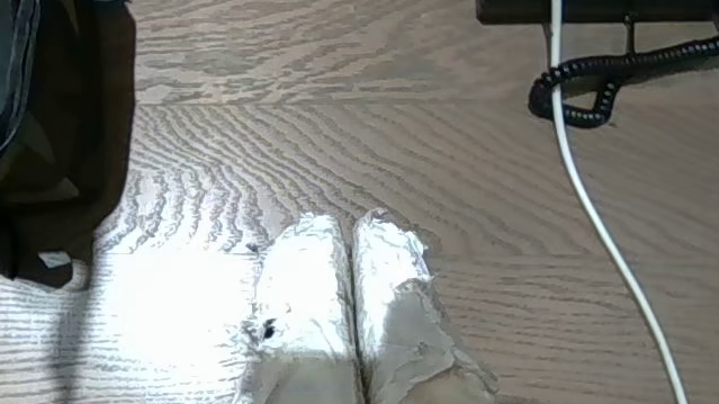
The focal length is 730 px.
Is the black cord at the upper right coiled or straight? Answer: Coiled
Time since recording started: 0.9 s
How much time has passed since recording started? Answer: 0.9 s
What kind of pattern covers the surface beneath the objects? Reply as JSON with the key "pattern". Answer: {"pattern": "wood grain"}
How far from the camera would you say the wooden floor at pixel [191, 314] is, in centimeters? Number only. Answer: 61.4
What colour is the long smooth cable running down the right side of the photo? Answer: White
